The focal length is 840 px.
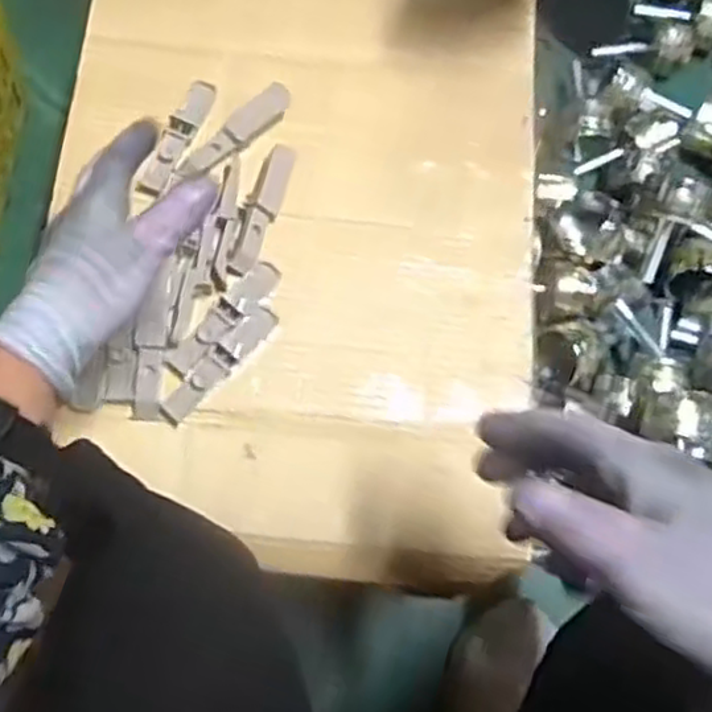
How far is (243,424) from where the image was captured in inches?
21.50

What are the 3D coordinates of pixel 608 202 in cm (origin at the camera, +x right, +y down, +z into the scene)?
(24.6, -15.5, 86.3)

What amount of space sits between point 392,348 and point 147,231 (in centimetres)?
22.0

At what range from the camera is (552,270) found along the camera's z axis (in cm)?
85.4

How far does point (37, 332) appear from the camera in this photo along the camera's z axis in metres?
0.379

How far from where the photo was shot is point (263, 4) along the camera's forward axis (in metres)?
0.634

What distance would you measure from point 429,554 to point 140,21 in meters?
0.442

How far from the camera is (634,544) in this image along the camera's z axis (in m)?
0.329

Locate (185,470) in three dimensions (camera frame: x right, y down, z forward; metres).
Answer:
(-0.113, 0.074, 0.535)

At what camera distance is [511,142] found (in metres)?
0.624

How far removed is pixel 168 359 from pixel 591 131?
0.582 meters

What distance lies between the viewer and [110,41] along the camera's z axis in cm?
61.1

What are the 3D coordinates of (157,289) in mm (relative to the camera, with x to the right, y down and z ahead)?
(-134, -45, 544)

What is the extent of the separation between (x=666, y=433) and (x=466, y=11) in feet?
1.324

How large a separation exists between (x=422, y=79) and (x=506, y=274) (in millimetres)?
163

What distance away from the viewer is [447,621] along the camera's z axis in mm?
802

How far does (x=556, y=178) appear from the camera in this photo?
0.881 meters

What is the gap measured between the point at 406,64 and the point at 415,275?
16.7cm

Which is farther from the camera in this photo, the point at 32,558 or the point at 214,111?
the point at 214,111
